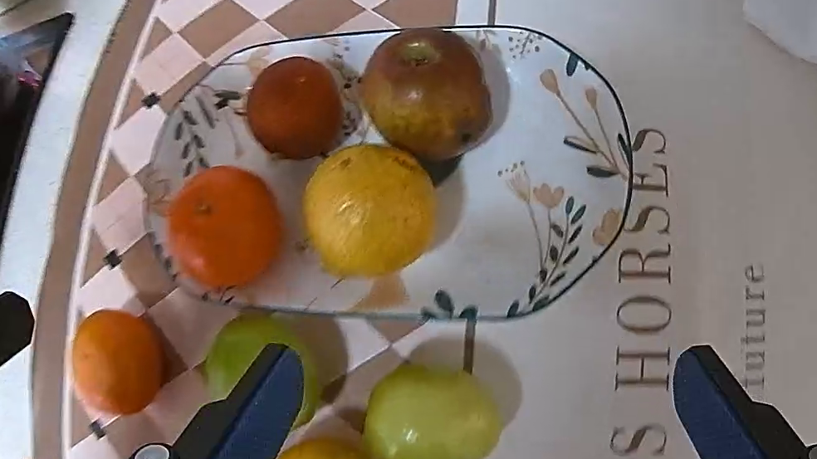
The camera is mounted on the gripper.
Question: Measuring horizontal pixel position from the image's left edge, is the small orange near 224,221 nearer to that edge than the small yellow citrus near 367,206?
(1) yes
(2) no
Answer: (1)

Question: Where, left or right, would the small orange near 224,221 be in a left-right mirrored copy of the picture?
(1) left
(2) right
Answer: (2)

Question: Which has less clearance from the photo's top edge, the small yellow citrus near 367,206 or the dark orange near 293,104?
(1) the small yellow citrus
(2) the dark orange
Answer: (2)

